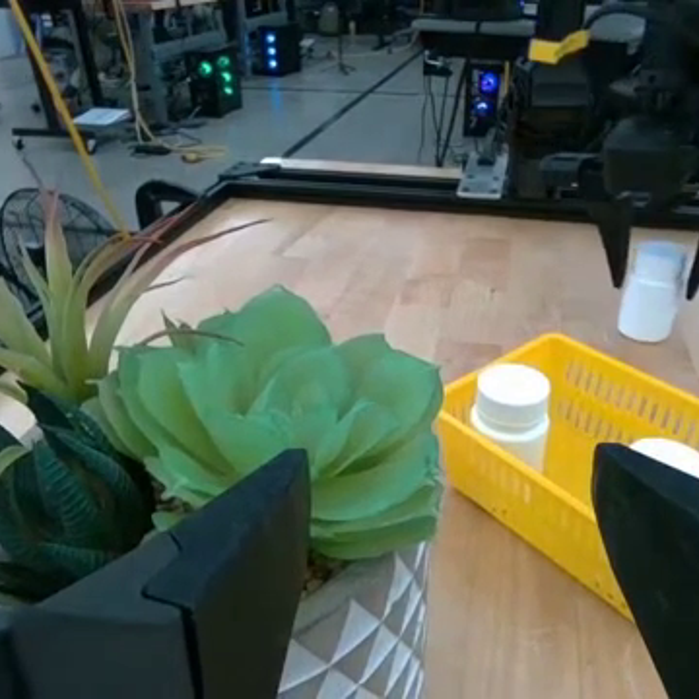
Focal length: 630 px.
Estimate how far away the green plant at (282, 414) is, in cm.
16.6
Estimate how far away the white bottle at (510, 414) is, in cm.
33.4
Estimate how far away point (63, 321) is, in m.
0.173
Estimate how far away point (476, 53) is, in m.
1.420
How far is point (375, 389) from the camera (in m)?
0.184
